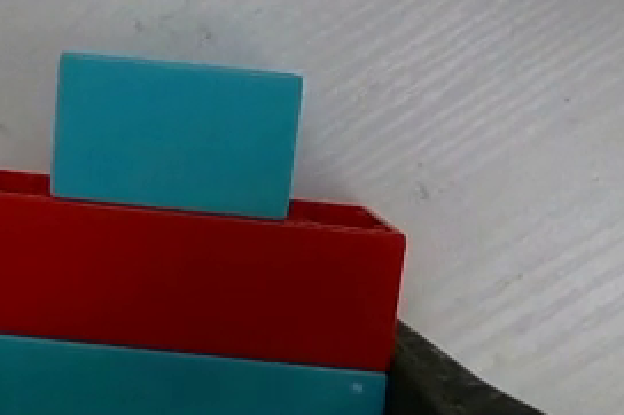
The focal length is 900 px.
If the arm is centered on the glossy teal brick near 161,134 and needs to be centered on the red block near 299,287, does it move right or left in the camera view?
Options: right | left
right
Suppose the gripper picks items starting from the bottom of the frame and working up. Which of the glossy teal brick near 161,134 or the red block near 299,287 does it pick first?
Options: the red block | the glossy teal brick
the red block
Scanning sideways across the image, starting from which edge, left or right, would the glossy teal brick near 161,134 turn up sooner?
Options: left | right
left
